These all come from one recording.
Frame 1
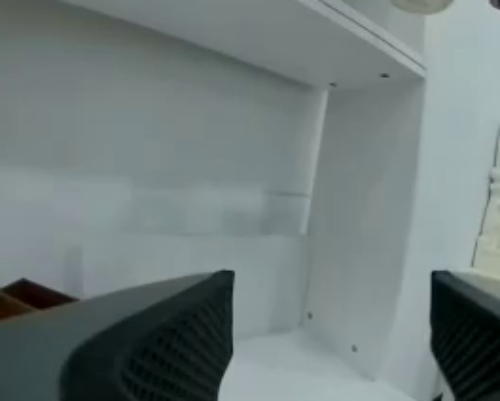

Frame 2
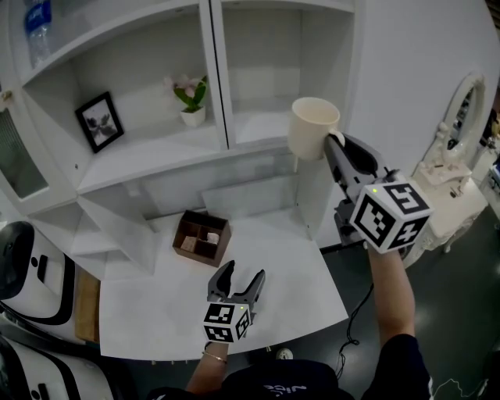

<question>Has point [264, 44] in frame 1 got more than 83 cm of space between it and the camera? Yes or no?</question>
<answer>No</answer>
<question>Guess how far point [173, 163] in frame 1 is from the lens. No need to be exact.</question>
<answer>Around 49 cm</answer>
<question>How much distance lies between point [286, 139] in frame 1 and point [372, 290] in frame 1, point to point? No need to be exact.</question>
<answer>Around 32 cm</answer>
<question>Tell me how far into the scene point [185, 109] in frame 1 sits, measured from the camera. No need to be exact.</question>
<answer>Around 47 cm</answer>
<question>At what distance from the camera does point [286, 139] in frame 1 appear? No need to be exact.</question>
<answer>Around 56 cm</answer>
